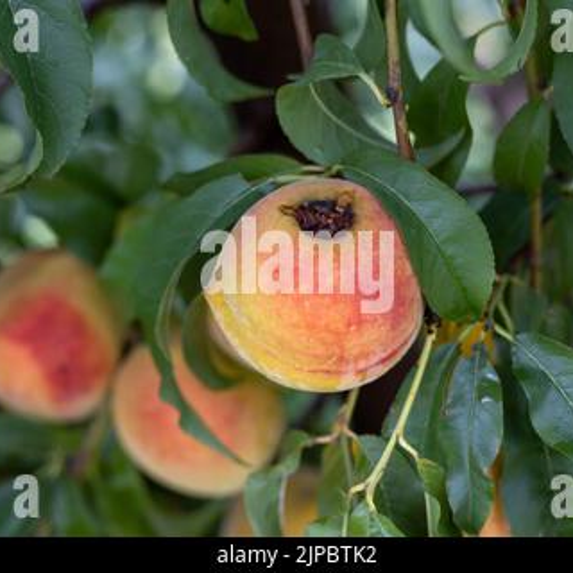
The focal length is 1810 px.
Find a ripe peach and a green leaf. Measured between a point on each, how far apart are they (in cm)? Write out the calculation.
Ripe peach: pixel (317, 287), depth ≈ 57.0 cm
Green leaf: pixel (169, 273), depth ≈ 60.6 cm
Difference across the image ≈ 5.0 cm
Depth difference = 60.6 − 57.0 = 3.6 cm
Total distance = √(difference across the image² + depth difference²) = √(5.0² + 3.6²) = 6.2 cm
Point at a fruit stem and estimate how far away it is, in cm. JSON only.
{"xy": [400, 425], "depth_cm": 58.8}
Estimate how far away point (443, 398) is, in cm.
59.7
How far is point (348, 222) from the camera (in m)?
0.566
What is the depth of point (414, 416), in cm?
60.4
